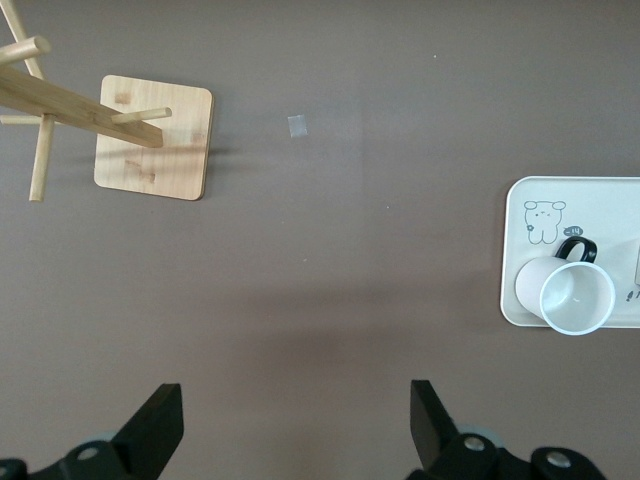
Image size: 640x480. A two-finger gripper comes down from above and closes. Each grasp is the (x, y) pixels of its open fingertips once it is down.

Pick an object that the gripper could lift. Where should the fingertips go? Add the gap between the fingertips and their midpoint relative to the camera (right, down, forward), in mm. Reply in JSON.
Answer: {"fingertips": [[577, 298], [614, 315]], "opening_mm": 56, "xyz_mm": [371, 86, 522]}

